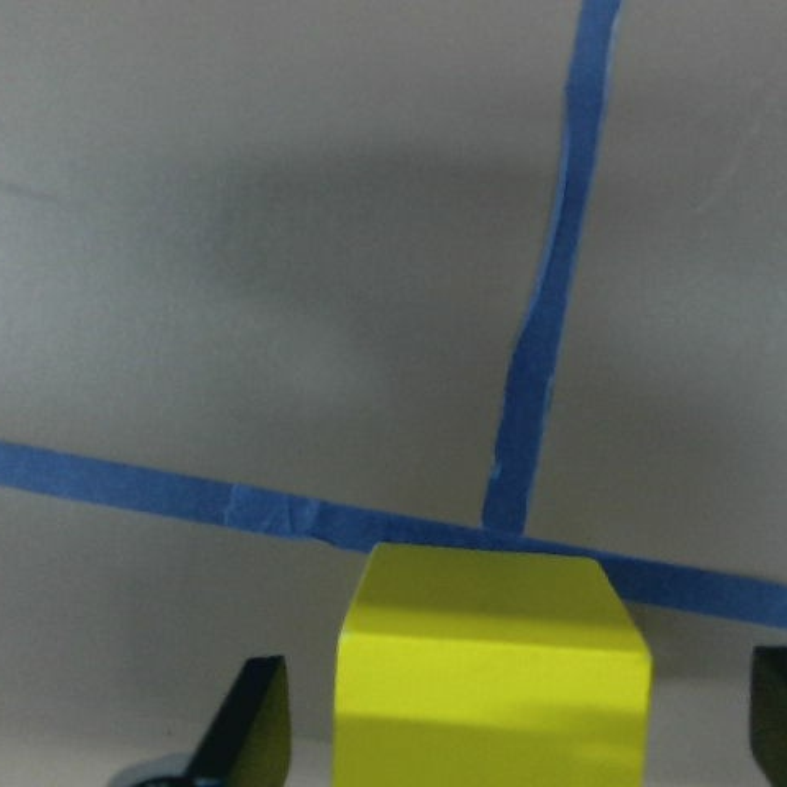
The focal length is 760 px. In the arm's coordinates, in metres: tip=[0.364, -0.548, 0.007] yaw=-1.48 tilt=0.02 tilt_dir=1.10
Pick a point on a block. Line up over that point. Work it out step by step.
Block: at (495, 668)
Where the gripper would land: (514, 668)
Offset right in the image ≈ -0.005 m
Offset up in the image ≈ 0.018 m
Image right, in the arm's axes = (cos(yaw), sin(yaw)) = (cos(-1.48), sin(-1.48)) = (0.091, -0.996)
Image up, in the arm's axes = (-sin(yaw), cos(yaw)) = (0.996, 0.091)
Move = offset right × image right + offset up × image up = -0.005 × (0.091, -0.996) + 0.018 × (0.996, 0.091) = (0.017, 0.007) m
Target = tip + move = (0.364, -0.548) + (0.017, 0.007) = (0.381, -0.541) m
Length of the move = √(0.017² + 0.007²) = 0.018 m
Lined up before moving (within 0.02 m)? 0.018 < 0.02, so yes
